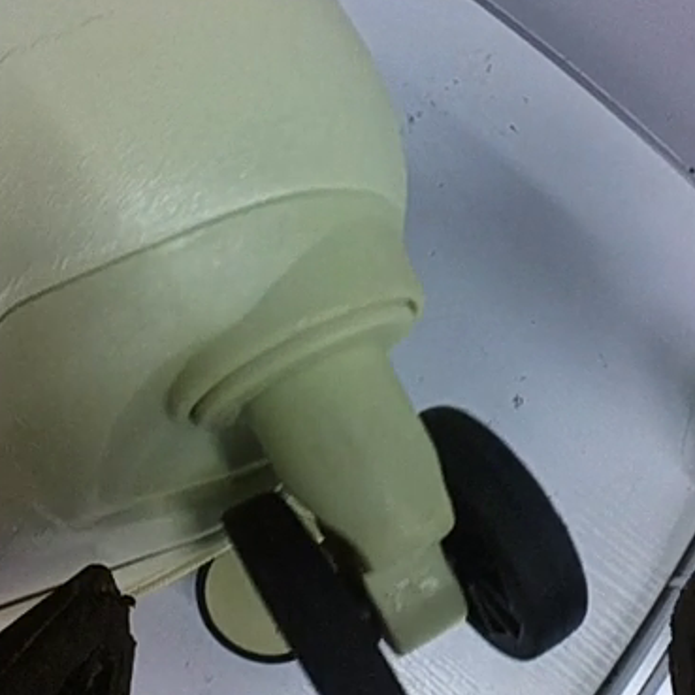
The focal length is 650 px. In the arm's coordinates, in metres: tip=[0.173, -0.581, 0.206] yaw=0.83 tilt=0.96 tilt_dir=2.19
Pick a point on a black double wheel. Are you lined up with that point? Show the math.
Black double wheel: at (500, 537)
Going straight down, the gripper lands at: (395, 613)
Offset right in the image ~ 0.015 m
Offset up in the image ~ 0.012 m
Image right, in the arm's axes = (cos(yaw), sin(yaw)) = (cos(0.83), sin(0.83)) = (0.675, 0.738)
Image up, in the arm's axes = (-sin(yaw), cos(yaw)) = (-0.738, 0.675)
Move = offset right * image right + offset up * image up = 0.015 * (0.675, 0.738) + 0.012 * (-0.738, 0.675) = (0.001, 0.019) m
Goal = tip + move = (0.173, -0.581) + (0.001, 0.019) = (0.174, -0.562) m
Length of the move = sqrt(0.001**2 + 0.019**2) = 0.019 m
Lined up (within 0.02 m)? 0.019 < 0.02, so yes
